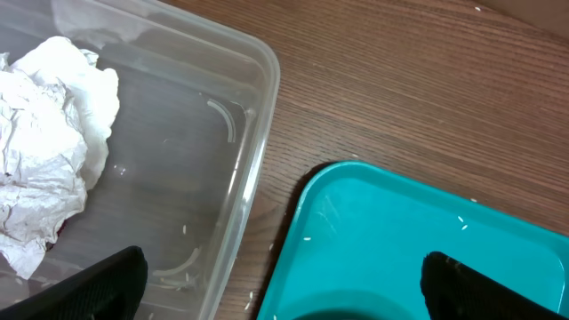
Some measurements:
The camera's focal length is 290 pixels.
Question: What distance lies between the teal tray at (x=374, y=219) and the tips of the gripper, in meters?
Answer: Around 0.186 meters.

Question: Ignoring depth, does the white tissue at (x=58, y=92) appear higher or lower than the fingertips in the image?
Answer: Higher.

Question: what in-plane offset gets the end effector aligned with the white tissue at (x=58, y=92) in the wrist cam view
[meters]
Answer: 0.146 meters to the left, then 0.031 meters up.

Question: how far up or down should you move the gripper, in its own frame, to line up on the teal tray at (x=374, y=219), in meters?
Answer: 0.090 meters down.

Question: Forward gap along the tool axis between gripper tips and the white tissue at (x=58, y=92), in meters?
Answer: Around 0.114 meters.

